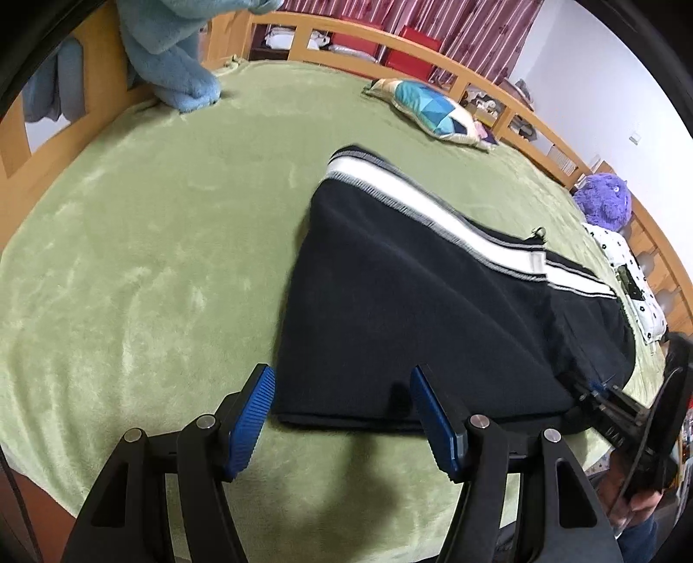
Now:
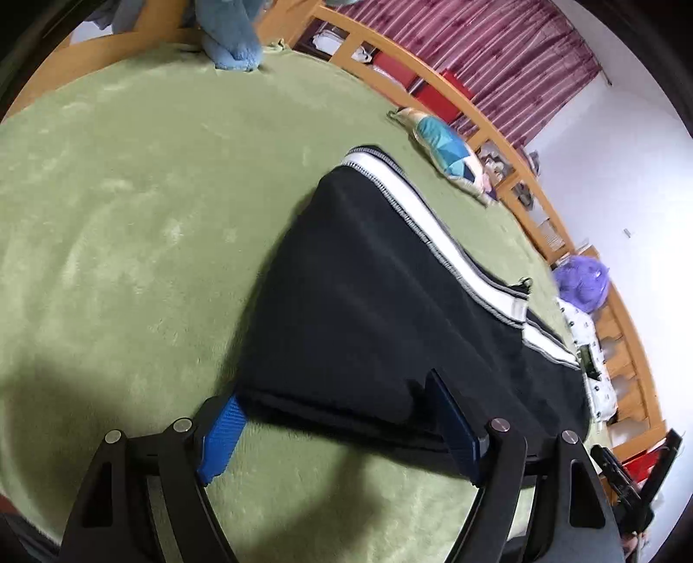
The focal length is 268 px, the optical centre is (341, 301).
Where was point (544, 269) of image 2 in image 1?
[564, 197]
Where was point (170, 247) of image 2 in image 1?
[200, 313]
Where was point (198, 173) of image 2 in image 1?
[200, 234]
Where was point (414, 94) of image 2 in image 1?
[383, 62]
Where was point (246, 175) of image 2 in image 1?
[243, 219]
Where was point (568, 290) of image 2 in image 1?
[593, 212]
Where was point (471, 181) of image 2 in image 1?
[464, 133]
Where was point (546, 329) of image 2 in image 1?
[573, 266]
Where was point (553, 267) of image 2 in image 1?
[573, 192]
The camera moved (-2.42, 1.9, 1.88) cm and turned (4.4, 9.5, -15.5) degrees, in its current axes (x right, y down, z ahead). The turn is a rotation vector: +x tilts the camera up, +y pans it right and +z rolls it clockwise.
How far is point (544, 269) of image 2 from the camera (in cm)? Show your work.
In image 1: (564, 197)
Lens distortion: too large to triangulate
Depth ~ 112.2 cm
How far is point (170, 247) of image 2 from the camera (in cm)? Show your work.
In image 1: (200, 313)
Lens distortion: too large to triangulate
Depth ~ 11.5 cm
